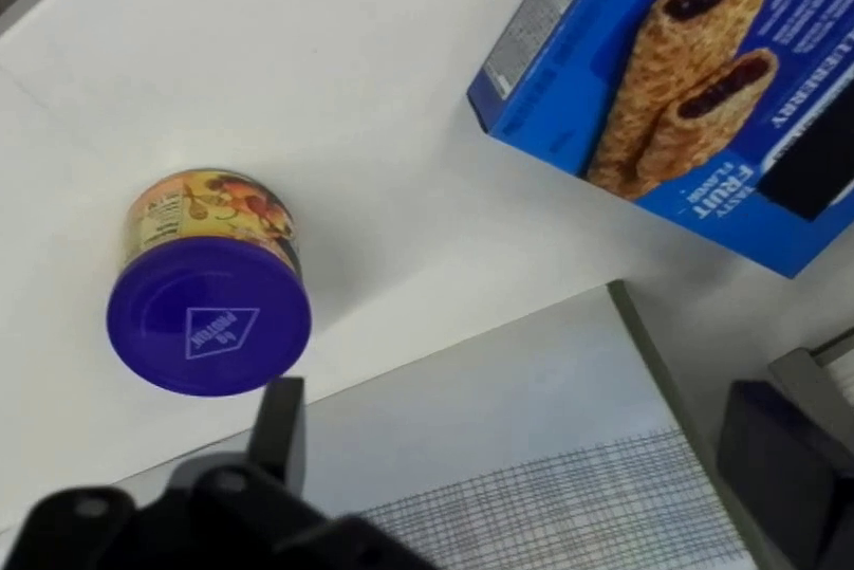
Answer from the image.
Input: Any idea how wide the orange can at 210,260 is? Report lengths in inches.
Output: 3.1
Input: closest to cam between the blue box at 740,100 and the paper bag at 486,418?
Output: blue box
